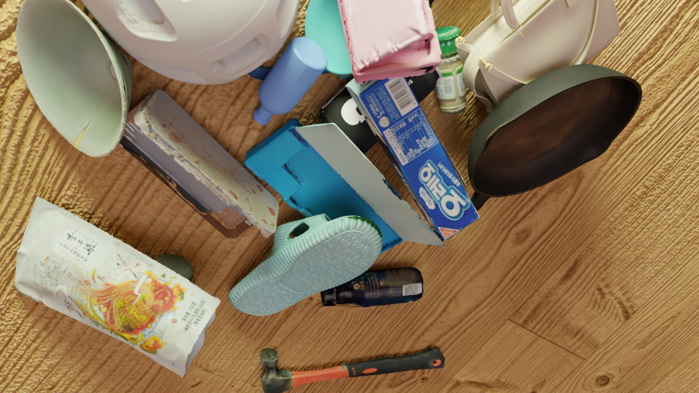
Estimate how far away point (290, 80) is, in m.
0.575
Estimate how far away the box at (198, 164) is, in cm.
62.9
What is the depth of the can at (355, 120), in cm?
62.6
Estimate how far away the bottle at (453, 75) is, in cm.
65.1
